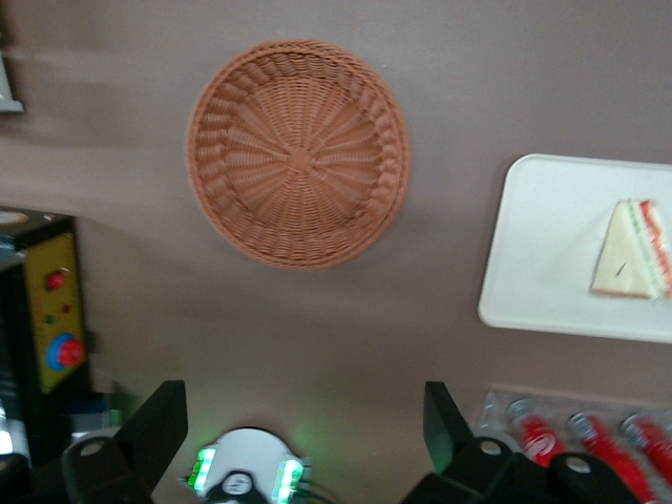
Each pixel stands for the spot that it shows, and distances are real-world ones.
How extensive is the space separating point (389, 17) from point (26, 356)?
2.208ft

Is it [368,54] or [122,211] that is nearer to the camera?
[368,54]

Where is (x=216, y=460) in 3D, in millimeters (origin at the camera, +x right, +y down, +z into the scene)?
(-212, 353, 704)

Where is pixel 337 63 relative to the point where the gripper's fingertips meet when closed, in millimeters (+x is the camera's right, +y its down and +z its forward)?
(11, -287, 327)

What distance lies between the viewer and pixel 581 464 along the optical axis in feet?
0.309

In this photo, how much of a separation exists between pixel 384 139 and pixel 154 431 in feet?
1.583

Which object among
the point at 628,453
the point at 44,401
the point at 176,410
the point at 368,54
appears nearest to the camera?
the point at 176,410

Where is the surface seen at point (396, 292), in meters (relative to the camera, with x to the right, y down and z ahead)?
(0.090, 0.055, 0.639)

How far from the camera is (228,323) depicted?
676 millimetres

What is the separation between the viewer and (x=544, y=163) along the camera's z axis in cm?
56.1

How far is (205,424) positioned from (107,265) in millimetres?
337

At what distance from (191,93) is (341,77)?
0.693 feet

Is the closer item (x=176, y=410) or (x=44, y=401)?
(x=176, y=410)

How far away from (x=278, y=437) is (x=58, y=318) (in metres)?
0.417

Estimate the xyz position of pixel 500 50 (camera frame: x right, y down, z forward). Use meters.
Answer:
(0.207, -0.266, 0.520)

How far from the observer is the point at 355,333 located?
2.192 ft

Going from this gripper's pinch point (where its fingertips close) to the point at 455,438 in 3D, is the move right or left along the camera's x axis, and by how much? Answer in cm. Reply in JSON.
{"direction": "right", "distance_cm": 4.5}

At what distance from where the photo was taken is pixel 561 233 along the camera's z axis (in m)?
0.592

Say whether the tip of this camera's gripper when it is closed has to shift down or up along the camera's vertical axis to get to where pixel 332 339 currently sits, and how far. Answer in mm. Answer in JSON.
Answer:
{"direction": "down", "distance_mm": 84}

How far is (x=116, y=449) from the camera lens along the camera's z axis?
0.107 meters

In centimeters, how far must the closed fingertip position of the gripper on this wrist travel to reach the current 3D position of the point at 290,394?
58.8

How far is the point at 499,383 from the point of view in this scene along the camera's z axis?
2.245ft

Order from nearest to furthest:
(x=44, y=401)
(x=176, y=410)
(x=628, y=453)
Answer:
(x=176, y=410), (x=44, y=401), (x=628, y=453)

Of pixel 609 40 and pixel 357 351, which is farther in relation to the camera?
pixel 357 351

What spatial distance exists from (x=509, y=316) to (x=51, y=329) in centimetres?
70.0

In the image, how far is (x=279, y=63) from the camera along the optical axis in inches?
20.07

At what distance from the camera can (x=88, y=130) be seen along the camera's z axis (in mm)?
584
